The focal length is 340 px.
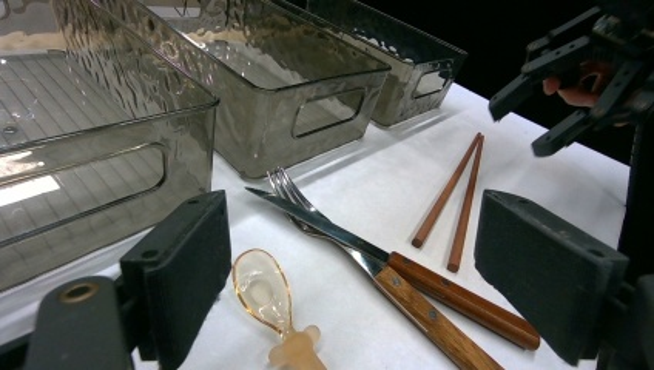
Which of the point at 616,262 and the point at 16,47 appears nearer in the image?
the point at 616,262

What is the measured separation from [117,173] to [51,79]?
146 mm

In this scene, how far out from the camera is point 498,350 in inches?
7.64

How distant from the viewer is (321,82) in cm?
23.8

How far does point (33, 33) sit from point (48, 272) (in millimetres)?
270

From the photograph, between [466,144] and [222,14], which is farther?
[222,14]

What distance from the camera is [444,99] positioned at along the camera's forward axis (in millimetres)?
498

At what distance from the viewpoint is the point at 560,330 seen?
7.1 cm

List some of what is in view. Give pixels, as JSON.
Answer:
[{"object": "bins", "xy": [255, 85]}]

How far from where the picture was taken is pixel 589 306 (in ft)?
0.213

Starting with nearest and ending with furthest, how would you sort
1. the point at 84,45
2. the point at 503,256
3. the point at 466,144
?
1. the point at 503,256
2. the point at 84,45
3. the point at 466,144

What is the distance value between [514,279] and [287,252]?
150 millimetres

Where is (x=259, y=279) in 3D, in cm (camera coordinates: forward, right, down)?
(19.2, -3.9, 5.4)

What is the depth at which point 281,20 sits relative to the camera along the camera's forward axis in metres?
0.375

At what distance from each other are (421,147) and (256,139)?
0.671 feet

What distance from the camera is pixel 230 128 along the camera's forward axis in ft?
0.792

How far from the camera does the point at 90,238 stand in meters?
0.169

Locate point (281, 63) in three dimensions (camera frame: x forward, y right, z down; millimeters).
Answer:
(397, -54, -144)
